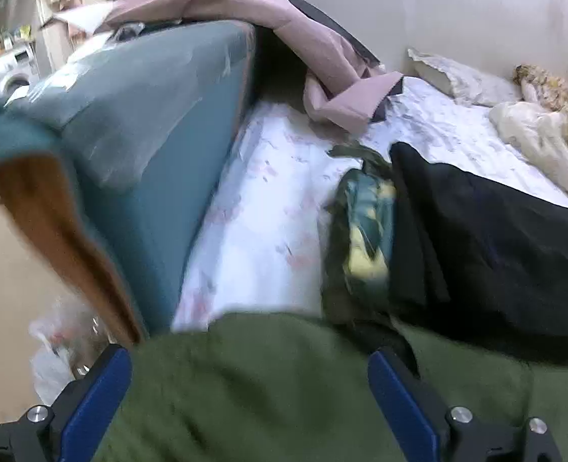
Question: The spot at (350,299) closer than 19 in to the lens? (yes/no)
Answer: Yes

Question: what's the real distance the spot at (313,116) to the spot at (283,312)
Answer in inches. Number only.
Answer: 17.0

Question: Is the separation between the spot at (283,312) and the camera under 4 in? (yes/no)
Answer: No

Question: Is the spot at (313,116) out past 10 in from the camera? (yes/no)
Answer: Yes

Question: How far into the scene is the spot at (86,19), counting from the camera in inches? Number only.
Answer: 22.5

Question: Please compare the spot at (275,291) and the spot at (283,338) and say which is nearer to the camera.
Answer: spot at (283,338)

